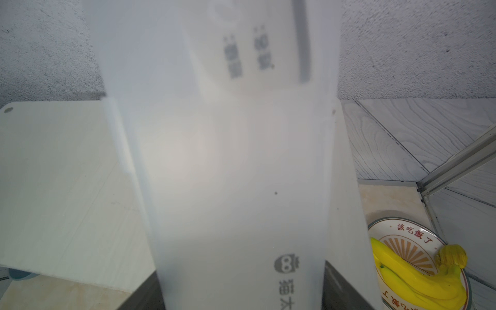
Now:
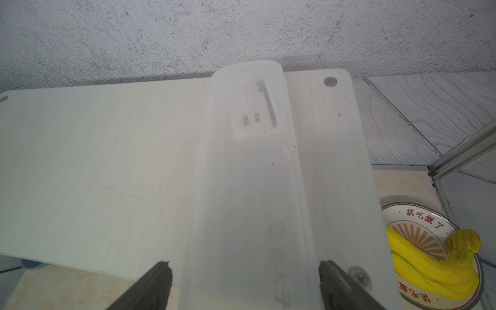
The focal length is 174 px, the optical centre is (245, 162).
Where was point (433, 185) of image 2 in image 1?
[422, 201]
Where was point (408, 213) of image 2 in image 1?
[399, 228]
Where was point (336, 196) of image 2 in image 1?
[326, 216]
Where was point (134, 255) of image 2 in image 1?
[136, 268]
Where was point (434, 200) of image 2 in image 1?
[423, 216]
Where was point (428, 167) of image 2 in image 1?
[417, 183]
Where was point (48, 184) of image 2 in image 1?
[52, 197]
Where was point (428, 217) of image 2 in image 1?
[417, 232]
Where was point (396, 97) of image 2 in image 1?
[385, 118]
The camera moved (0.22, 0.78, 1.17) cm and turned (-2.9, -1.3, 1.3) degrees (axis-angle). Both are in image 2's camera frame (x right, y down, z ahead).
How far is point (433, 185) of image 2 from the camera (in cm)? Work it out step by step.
Same point in image 1: (422, 201)
Lens distortion: small
Corrected for the turn = (422, 201) rotated by (2.9, 1.3, -1.3) degrees = (429, 189)
Disparity in x = 429 - 433 = -4 px, too small to triangulate
Estimated depth ≈ 42.6 cm
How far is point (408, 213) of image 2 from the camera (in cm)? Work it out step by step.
Same point in image 1: (399, 228)
Lens distortion: small
Corrected for the turn = (399, 228) rotated by (2.9, 1.3, -1.3) degrees = (405, 216)
Disparity in x = 405 - 408 = -3 px, too small to triangulate
Estimated depth ≈ 39.7 cm
